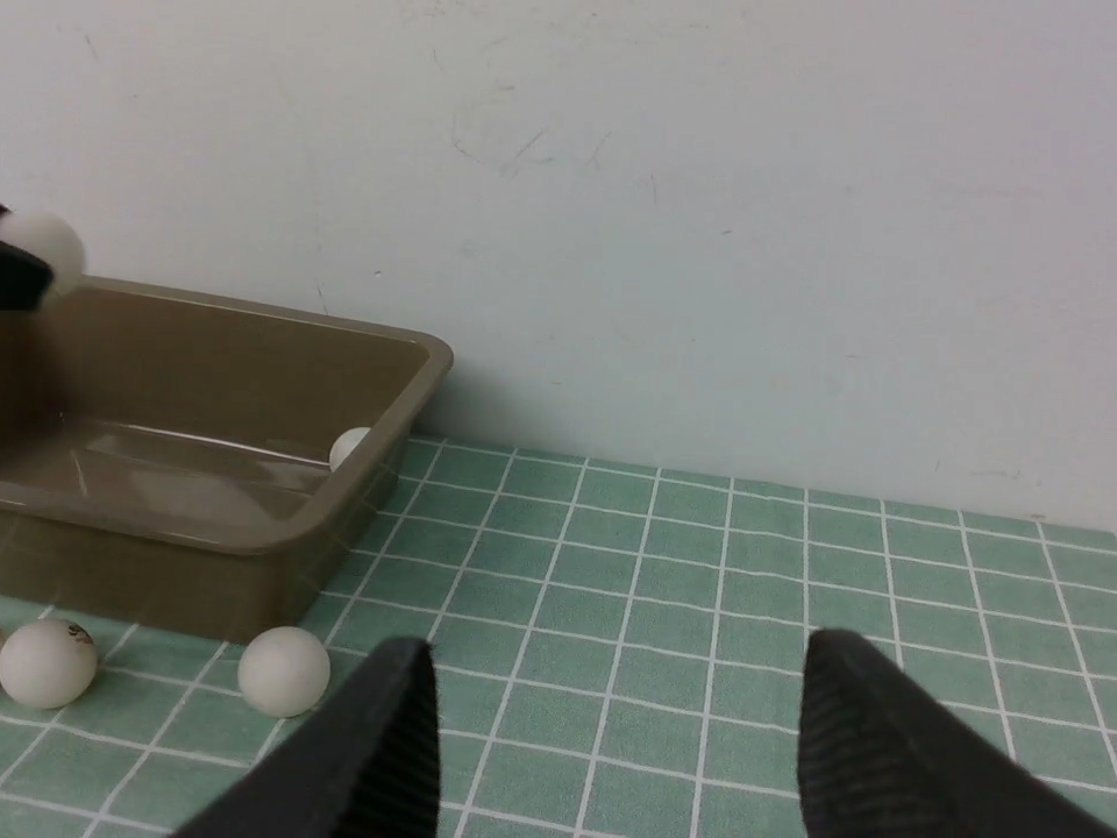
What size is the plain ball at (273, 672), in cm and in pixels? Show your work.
Physical size ≈ 4.0 cm
Edge pixels: (237, 672), (329, 672)
Size in pixels = 329 − 237 = 92 px
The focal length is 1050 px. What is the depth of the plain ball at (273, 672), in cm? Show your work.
Distance from the camera = focal length × physical size ÷ size in pixels = 1050 × 4.0 ÷ 92 = 45.7 cm
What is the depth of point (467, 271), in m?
0.652
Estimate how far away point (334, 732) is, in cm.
9.2
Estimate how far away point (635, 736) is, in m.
0.492
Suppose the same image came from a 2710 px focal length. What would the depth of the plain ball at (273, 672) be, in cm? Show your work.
Distance from the camera = focal length × physical size ÷ size in pixels = 2710 × 4.0 ÷ 92 = 117.8 cm
